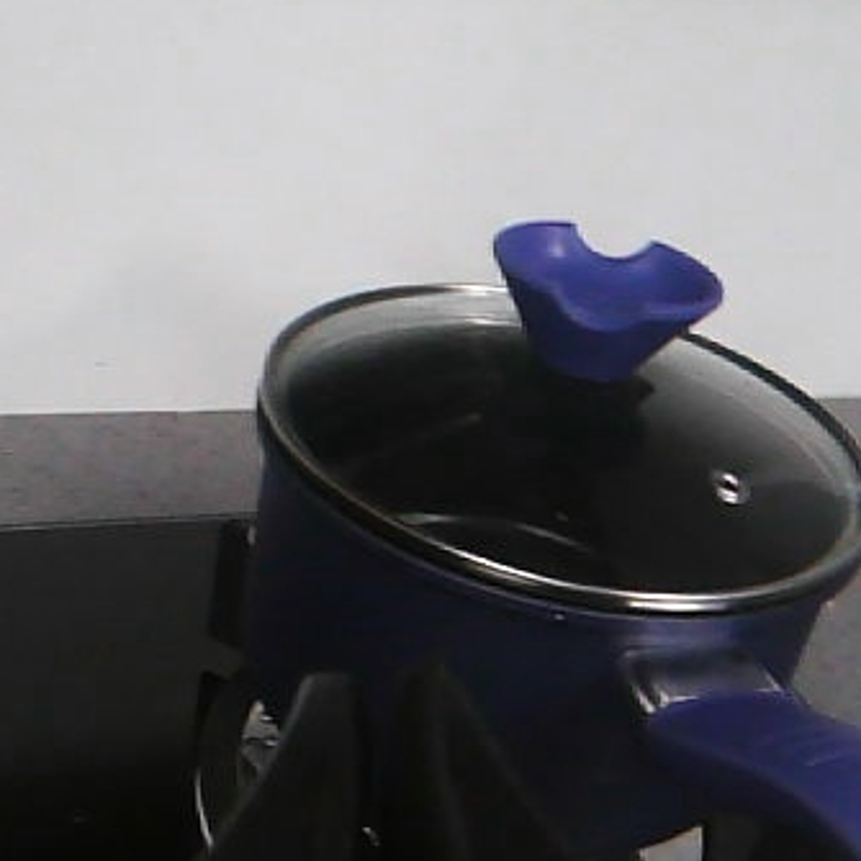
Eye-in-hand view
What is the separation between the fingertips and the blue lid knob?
21.2cm
